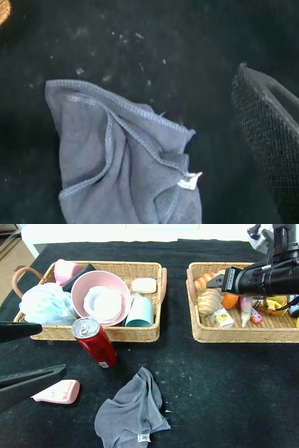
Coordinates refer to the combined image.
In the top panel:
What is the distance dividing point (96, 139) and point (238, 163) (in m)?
0.163

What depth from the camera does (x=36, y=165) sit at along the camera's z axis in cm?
32.6

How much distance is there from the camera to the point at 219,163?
0.404 metres

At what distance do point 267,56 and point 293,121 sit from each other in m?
0.403

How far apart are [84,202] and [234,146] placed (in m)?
0.188

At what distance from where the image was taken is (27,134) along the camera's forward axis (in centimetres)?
33.2

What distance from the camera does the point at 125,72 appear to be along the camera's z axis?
15.65 inches

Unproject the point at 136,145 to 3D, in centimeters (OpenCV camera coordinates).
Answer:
(-1.3, 2.9, 33.0)

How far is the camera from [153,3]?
44.5 cm

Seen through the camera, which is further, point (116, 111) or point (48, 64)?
point (48, 64)

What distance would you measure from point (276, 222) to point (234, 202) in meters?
0.048

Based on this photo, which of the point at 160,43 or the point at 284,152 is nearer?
the point at 284,152

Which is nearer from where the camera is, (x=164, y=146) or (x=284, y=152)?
(x=284, y=152)

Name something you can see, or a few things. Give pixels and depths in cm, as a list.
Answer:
- grey cloth [127, 176]: 32.5 cm

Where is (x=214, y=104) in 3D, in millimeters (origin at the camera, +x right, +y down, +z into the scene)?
(69, -9, 428)

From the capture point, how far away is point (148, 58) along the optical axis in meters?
0.415

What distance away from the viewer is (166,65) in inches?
16.59

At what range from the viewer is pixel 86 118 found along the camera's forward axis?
32.8 cm
